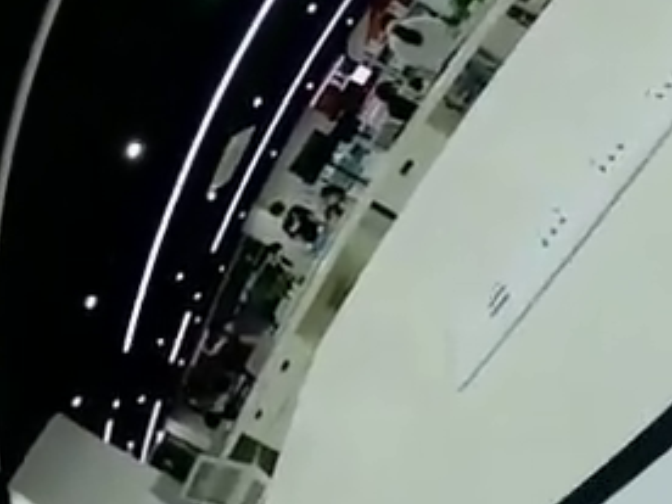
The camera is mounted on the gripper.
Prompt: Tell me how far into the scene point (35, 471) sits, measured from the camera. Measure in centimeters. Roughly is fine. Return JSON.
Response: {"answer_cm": 374}

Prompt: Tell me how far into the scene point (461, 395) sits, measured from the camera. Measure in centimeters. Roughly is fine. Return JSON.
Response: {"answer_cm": 23}

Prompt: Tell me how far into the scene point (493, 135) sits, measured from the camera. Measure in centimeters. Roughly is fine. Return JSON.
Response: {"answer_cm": 51}

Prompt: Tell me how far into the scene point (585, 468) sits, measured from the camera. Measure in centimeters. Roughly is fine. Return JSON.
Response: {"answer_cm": 12}

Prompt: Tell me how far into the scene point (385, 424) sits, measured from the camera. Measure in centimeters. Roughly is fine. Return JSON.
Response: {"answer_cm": 32}

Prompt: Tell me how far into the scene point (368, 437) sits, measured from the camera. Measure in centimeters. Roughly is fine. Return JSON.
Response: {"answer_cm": 34}

